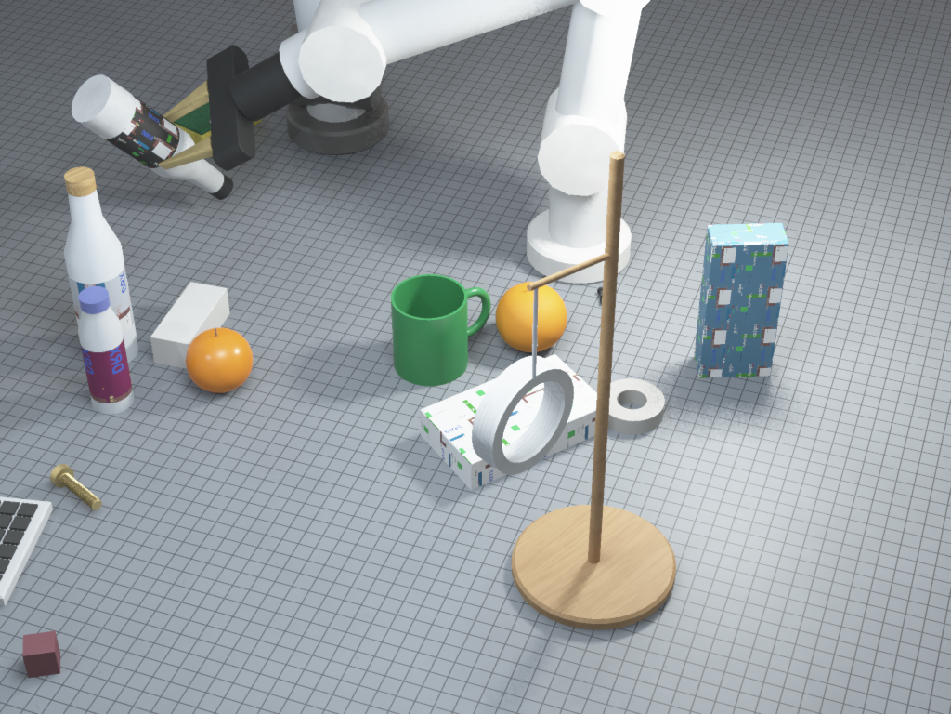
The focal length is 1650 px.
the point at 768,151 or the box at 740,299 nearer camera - The box at 740,299.
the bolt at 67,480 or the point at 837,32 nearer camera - The bolt at 67,480.
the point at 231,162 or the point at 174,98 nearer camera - The point at 231,162.
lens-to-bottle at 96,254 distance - 1.72 m.
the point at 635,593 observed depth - 1.52 m.
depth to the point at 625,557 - 1.56 m.
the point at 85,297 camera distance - 1.67 m.
